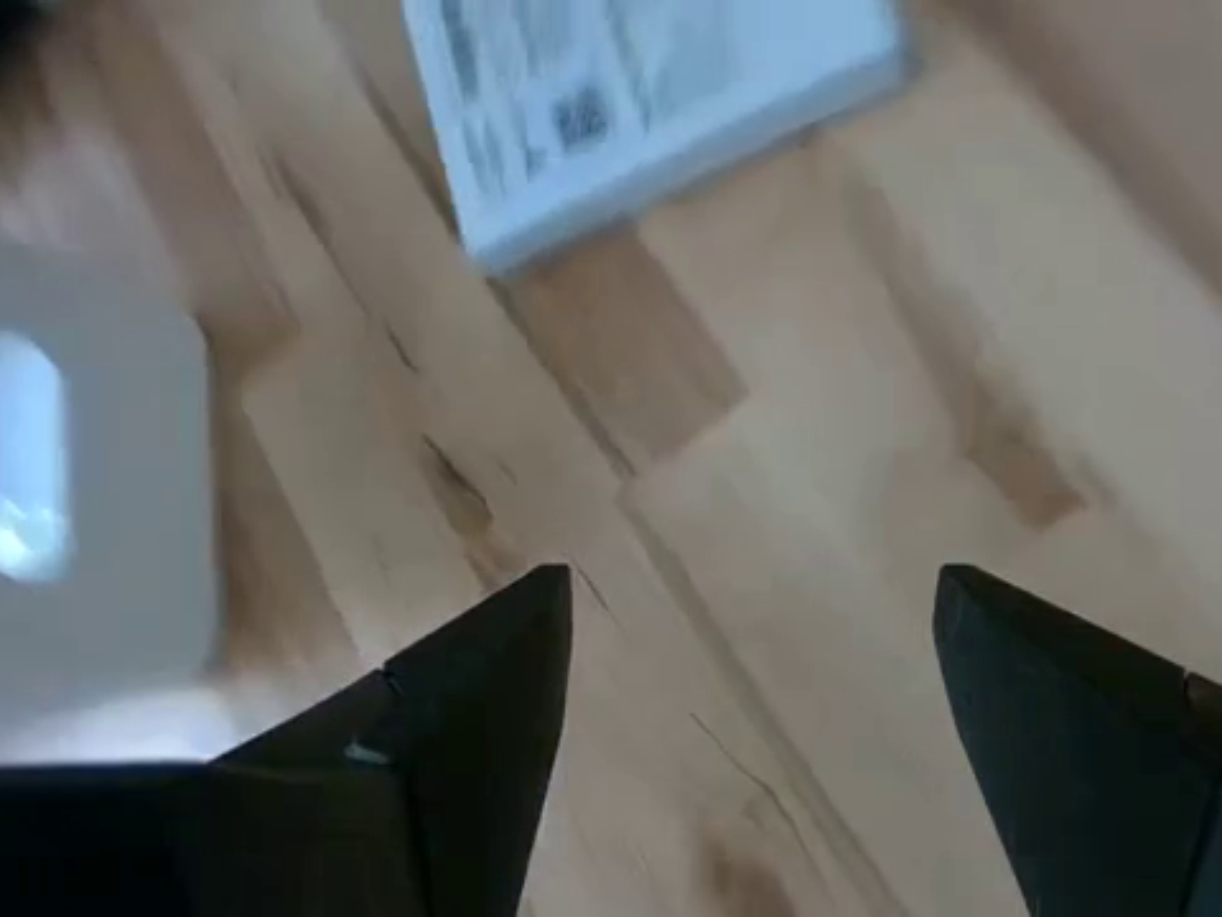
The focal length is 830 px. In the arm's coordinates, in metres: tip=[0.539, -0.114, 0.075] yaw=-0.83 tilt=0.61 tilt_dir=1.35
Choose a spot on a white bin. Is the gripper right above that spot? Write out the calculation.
White bin: at (29, 485)
Going straight down, the gripper lands at: (877, 596)
Gap right in the image ≈ -0.197 m
Gap up in the image ≈ 0.028 m
Image right, in the arm's axes = (cos(yaw), sin(yaw)) = (cos(-0.83), sin(-0.83)) = (0.675, -0.738)
Image up, in the arm's axes = (-sin(yaw), cos(yaw)) = (0.738, 0.675)
Move = gap right × image right + gap up × image up = -0.197 × (0.675, -0.738) + 0.028 × (0.738, 0.675) = (-0.112, 0.164) m
Target = tip + move = (0.539, -0.114) + (-0.112, 0.164) = (0.427, 0.050) m
Length of the move = √((-0.112)² + 0.164²) = 0.199 m
Lined up (within 0.02 m)? 0.199 ≥ 0.02, so no
